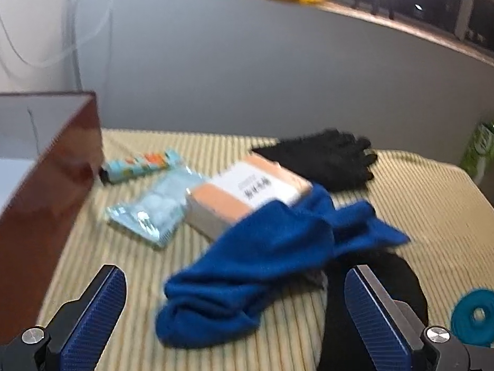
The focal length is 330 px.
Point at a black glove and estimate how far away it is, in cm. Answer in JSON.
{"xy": [321, 157], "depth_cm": 43.6}
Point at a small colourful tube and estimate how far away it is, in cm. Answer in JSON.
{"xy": [136, 168], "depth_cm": 38.0}
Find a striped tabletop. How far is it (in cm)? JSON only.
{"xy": [443, 210], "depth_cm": 41.5}
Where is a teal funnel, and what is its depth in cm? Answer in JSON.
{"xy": [480, 313], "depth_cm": 25.2}
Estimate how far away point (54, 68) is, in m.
0.562
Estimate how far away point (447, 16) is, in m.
1.285
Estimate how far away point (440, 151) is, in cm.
84.9
